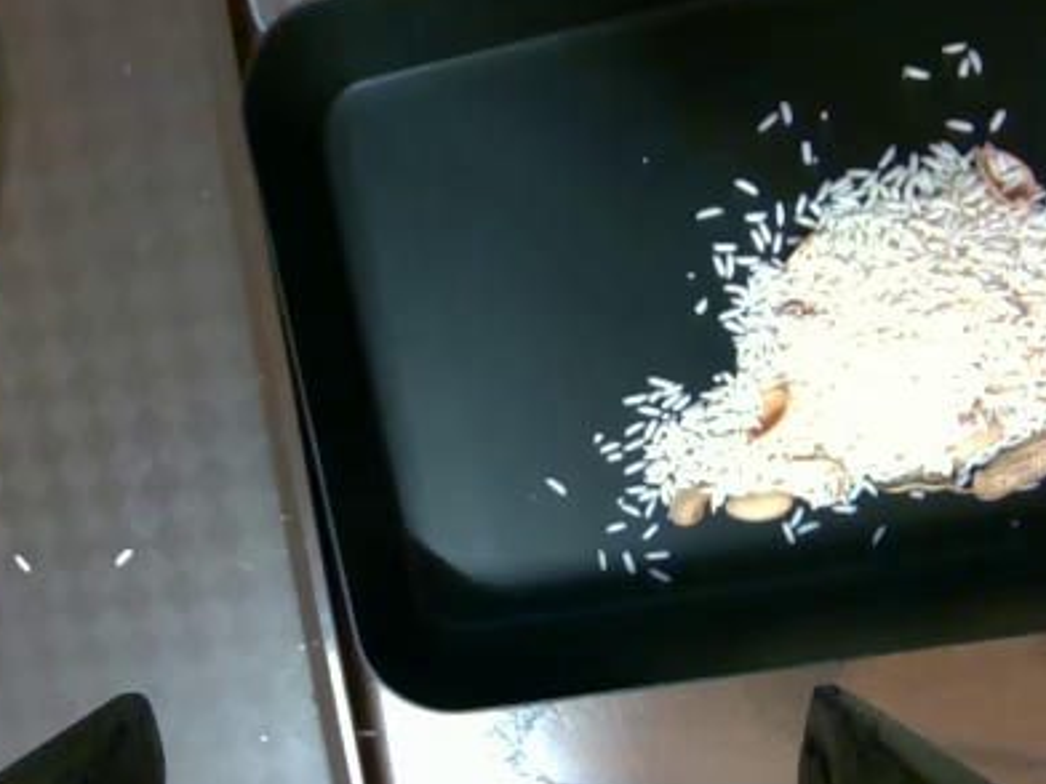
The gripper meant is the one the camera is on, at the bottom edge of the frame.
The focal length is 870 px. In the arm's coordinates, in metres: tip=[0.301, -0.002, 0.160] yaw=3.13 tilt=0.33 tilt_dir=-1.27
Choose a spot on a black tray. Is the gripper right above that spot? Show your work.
Black tray: at (505, 118)
Spot straight below the gripper: (526, 501)
Offset right in the picture ≈ -0.006 m
Offset up in the picture ≈ 0.110 m
Picture right, in the arm's axes = (cos(yaw), sin(yaw)) = (cos(3.13), sin(3.13)) = (-1.000, 0.012)
Picture up, in the arm's axes = (-sin(yaw), cos(yaw)) = (-0.012, -1.000)
Move = offset right * picture right + offset up * picture up = -0.006 * (-1.000, 0.012) + 0.110 * (-0.012, -1.000) = (0.005, -0.110) m
New position = tip + move = (0.301, -0.002) + (0.005, -0.110) = (0.306, -0.112) m
Length of the move = sqrt(0.005^2 + (-0.110)^2) = 0.110 m
Lined up (within 0.02 m)? 0.110 >= 0.02, so no
